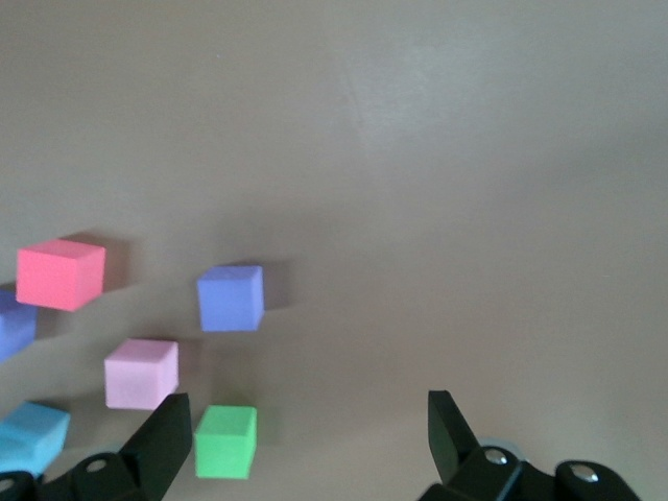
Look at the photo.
**Which horizontal and vertical shift centers the end effector on the pink block located at <58, 271>, in metres? No need to be exact. Positive means left and down.**
0.28, -0.01

**How far does the camera sit from the pink block located at <58, 271>, in metres? No need to be exact.**
0.43

**left or right to line up w/ the small matte green foam cube?**
left

**Which direction, up or down in its own view, must the hand go to point right at the small matte green foam cube?**
down

**The small matte green foam cube: still ahead of the fingertips after they advance 0.2 m in the direction they face? (Y/N)**
Y

